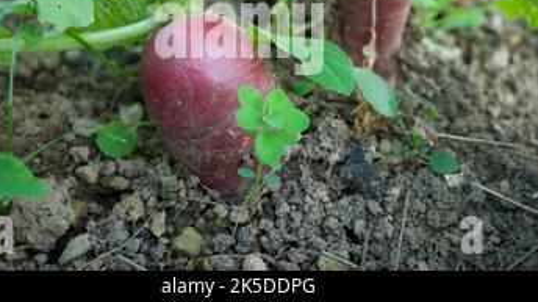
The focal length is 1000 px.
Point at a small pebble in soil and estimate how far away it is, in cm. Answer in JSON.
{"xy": [44, 218], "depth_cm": 32.9}
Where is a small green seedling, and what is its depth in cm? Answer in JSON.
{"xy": [269, 130], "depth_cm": 32.0}
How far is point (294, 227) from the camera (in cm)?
33.6
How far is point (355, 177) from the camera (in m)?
0.35
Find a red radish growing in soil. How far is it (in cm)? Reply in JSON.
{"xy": [202, 94], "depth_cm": 34.2}
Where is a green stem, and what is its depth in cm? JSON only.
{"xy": [60, 39], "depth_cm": 35.0}
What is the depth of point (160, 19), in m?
0.36
